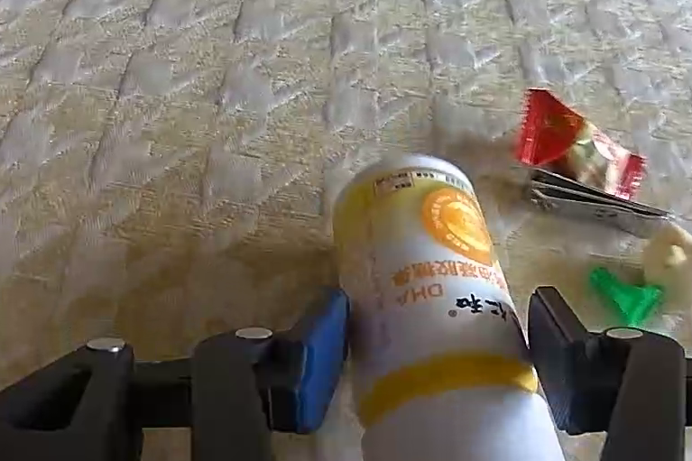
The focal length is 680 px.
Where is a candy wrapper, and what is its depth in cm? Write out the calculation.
Location: (558, 138)
Opposite edges: (569, 178), (590, 122)
Apparent size = sqrt((590 - 569)^2 + (178 - 122)^2) = 60 px
Actual size ≈ 2.2 cm
Distance from the camera = focal length * actual size / apparent size = 680 * 2.2 / 60 = 24.9 cm
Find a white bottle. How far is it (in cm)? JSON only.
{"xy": [453, 407], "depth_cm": 11.1}
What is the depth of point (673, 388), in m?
0.08
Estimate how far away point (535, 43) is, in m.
0.32
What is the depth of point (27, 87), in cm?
24.7
